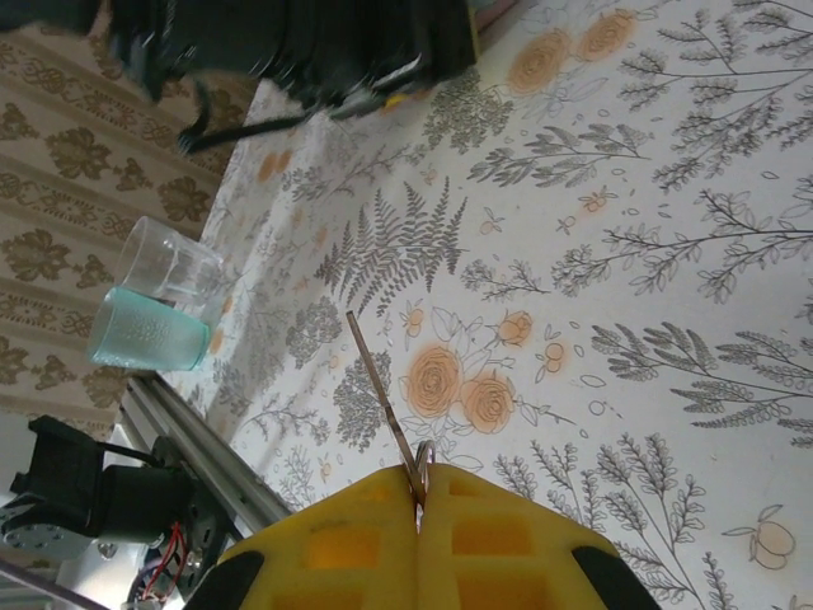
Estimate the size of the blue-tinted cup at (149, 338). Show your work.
Real size: about 11.2 cm
Edge pixels: (94, 320), (202, 356)
Size in the image = sqrt((202 - 94)^2 + (356 - 320)^2) = 114 px
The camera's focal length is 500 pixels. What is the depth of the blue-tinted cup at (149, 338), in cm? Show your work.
Depth = focal length * real size / size in the image = 500 * 11.2 / 114 = 49.1 cm
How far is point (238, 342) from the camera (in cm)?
47.4
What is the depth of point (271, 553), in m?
0.06
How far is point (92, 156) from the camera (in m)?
0.64
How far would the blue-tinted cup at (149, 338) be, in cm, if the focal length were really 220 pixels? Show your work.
Depth = focal length * real size / size in the image = 220 * 11.2 / 114 = 21.6 cm
